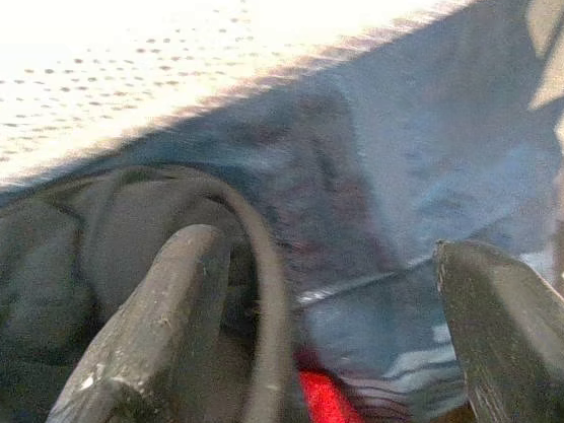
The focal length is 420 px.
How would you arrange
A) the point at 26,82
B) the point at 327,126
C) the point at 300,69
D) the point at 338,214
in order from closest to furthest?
the point at 26,82 < the point at 300,69 < the point at 327,126 < the point at 338,214

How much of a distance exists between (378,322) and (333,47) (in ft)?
0.908

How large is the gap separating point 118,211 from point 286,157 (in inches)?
4.72

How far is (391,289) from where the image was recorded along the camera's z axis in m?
0.389

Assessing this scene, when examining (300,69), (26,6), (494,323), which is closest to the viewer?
(494,323)

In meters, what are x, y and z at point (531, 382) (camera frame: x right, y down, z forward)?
(0.037, 0.026, 0.061)

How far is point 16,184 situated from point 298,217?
185 millimetres

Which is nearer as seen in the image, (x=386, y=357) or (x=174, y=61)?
(x=174, y=61)

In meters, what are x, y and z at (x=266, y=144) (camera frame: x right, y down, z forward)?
(-0.010, -0.045, 0.280)

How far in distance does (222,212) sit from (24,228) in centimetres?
12.4

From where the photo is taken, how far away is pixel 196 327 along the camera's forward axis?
0.232 feet

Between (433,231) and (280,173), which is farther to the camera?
(433,231)

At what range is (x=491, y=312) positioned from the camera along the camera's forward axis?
72 millimetres

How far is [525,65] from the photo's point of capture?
0.341 m

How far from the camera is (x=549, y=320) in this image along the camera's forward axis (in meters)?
0.062

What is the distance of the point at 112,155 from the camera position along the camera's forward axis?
0.818 feet

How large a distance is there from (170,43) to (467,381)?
19.4 centimetres

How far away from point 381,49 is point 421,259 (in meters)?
0.200

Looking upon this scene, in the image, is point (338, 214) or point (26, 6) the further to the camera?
point (338, 214)

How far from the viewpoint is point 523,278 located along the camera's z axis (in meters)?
0.071

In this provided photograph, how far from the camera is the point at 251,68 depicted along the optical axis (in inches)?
9.20

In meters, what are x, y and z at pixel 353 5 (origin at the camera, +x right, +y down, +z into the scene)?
(0.040, -0.116, 0.228)

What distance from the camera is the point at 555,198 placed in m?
0.427
